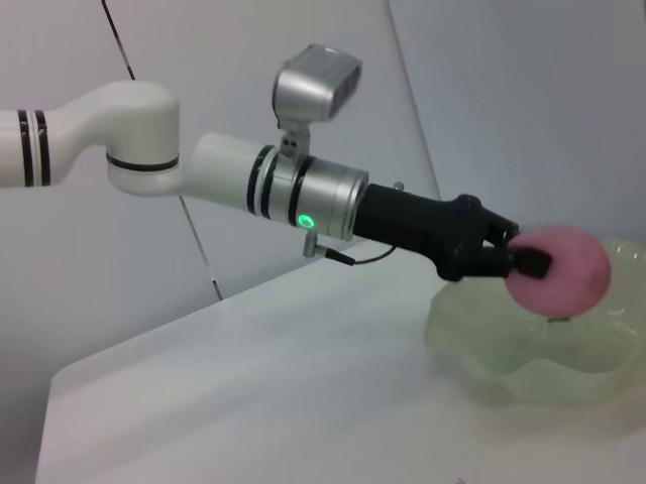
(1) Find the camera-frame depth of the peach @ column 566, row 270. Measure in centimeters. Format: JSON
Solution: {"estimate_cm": 41.3}
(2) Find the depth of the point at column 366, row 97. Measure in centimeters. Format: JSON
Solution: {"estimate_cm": 88.9}
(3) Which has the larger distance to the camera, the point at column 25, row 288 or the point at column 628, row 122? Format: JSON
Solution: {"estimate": "point at column 25, row 288"}
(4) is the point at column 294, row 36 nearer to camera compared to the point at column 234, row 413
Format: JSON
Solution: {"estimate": false}
